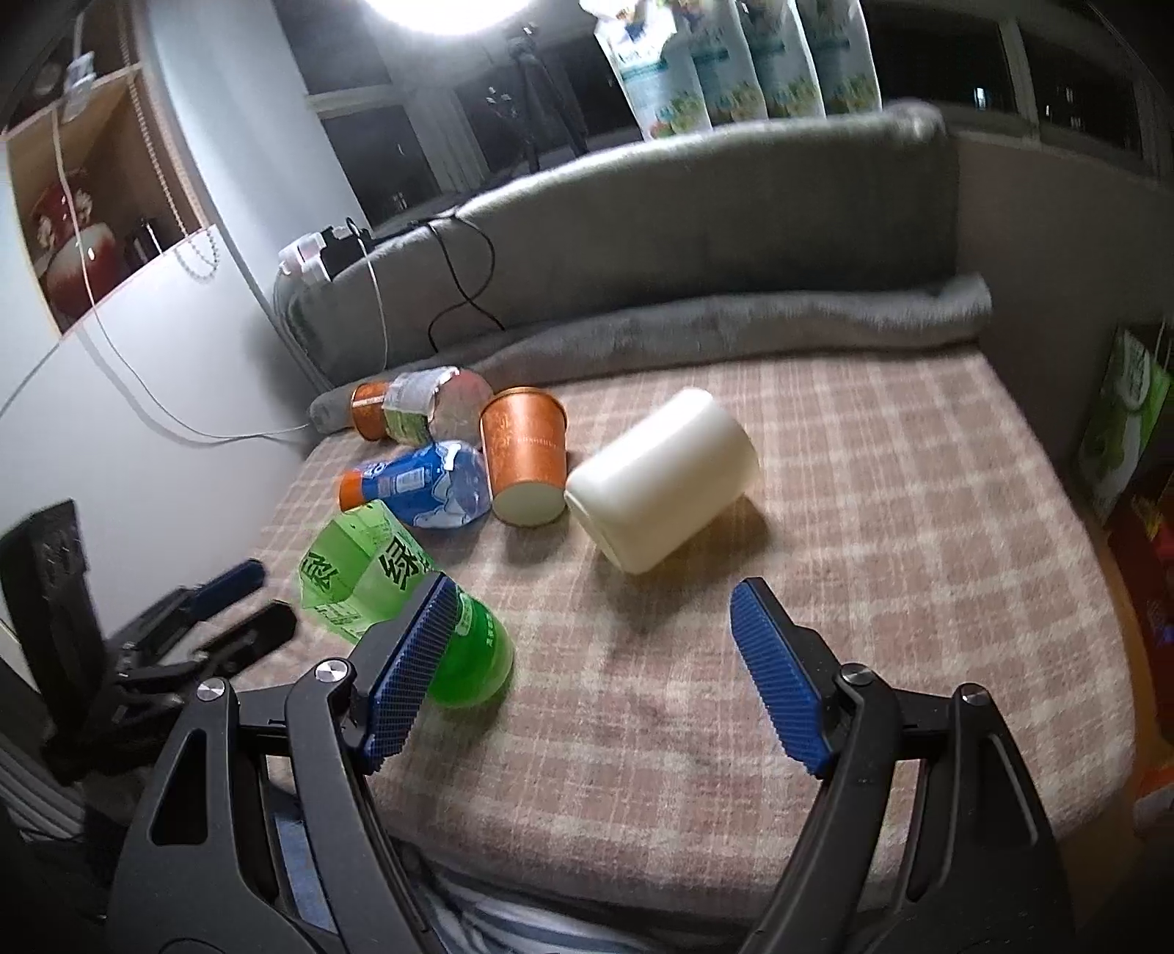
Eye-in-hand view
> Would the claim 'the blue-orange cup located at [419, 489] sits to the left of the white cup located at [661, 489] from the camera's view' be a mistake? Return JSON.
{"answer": "no"}
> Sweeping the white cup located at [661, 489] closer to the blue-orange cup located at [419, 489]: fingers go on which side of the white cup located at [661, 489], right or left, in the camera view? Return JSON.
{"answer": "right"}
